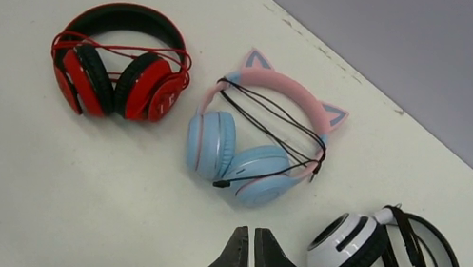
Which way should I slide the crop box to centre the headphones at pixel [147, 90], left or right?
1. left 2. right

1

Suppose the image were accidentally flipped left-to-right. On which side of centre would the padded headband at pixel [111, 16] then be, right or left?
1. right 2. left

1

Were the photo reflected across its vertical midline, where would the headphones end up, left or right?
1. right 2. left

1

